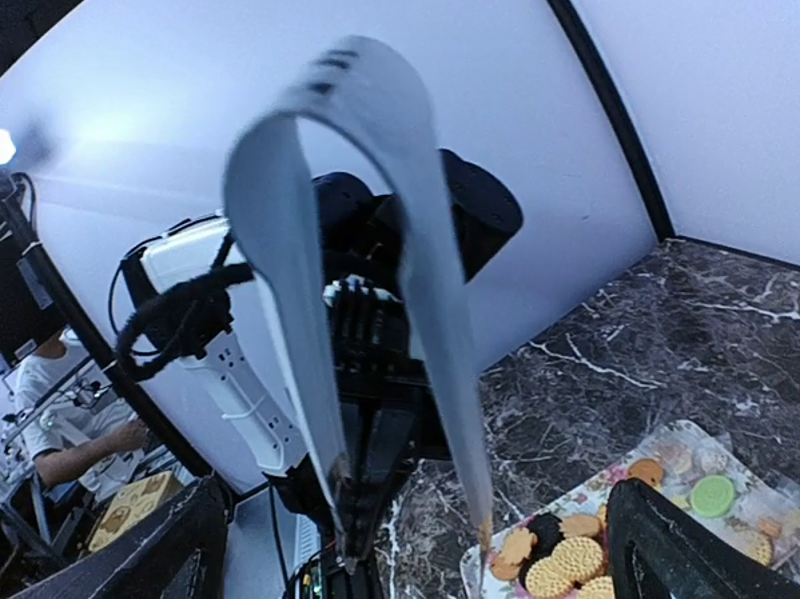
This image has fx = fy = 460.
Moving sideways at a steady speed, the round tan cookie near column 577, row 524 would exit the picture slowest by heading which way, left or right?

Left.

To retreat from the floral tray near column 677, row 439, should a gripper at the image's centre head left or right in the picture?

Left.

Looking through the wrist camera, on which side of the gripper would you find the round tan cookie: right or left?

Right.

